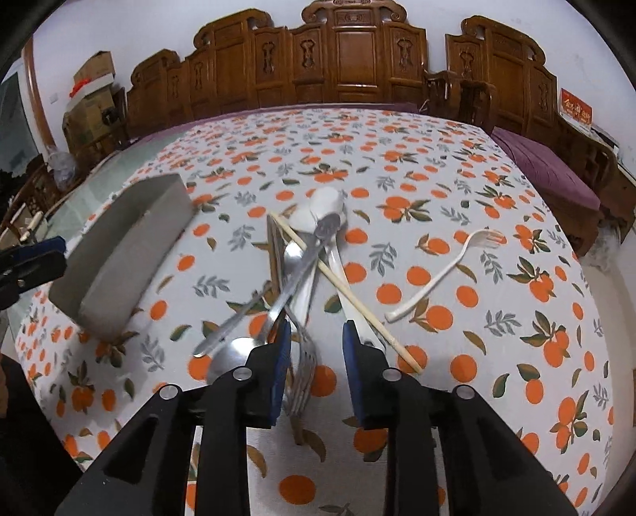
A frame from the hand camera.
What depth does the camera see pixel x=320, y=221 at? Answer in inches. 7.8 inches
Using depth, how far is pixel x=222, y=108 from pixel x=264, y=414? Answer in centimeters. 155.6 centimeters
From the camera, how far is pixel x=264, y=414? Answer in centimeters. 6.1 centimeters
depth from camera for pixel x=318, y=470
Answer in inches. 4.1 inches
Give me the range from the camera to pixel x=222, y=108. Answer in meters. 1.138 meters
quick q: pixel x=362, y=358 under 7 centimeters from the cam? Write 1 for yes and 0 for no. 0
